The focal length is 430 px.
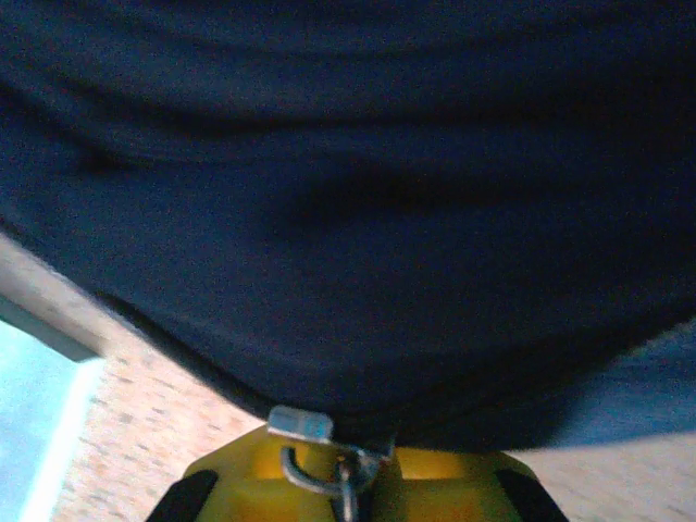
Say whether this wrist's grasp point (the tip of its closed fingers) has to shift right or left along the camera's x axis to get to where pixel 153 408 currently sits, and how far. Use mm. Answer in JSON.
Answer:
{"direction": "left", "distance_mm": 74}

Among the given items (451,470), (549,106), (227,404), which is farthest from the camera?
(227,404)

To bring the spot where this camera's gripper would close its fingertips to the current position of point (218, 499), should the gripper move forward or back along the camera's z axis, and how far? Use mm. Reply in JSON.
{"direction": "back", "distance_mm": 37}

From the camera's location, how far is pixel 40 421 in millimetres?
159

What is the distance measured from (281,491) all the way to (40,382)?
0.15 metres

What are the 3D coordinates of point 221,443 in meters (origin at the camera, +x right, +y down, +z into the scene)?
(-0.045, 0.062, 0.148)

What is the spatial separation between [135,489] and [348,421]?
12.6 cm

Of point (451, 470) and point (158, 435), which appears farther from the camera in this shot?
point (158, 435)

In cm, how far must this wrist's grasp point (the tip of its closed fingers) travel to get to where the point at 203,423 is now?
8.1

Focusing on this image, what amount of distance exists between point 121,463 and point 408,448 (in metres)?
0.14

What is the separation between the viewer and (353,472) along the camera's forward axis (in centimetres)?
6.2

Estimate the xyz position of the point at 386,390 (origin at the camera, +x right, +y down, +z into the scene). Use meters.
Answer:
(0.006, 0.022, 0.075)

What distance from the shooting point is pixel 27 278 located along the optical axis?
172 millimetres

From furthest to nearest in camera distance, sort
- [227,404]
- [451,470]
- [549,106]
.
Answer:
[227,404]
[549,106]
[451,470]

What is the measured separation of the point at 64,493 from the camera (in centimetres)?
16.8

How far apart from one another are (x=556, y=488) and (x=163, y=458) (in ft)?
0.43

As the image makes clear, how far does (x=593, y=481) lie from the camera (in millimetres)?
115

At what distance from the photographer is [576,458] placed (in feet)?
0.38

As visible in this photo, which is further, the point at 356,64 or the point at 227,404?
the point at 227,404

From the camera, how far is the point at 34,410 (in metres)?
0.16

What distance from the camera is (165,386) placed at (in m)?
0.15

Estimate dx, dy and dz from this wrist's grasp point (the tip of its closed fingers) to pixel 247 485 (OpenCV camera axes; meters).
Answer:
(-0.016, -0.004, -0.034)

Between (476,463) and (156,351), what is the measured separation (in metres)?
0.13

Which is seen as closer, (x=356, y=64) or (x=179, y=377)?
(x=356, y=64)

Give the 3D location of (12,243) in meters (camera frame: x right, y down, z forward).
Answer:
(-0.140, -0.009, 0.174)

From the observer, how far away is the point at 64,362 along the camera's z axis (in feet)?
0.51
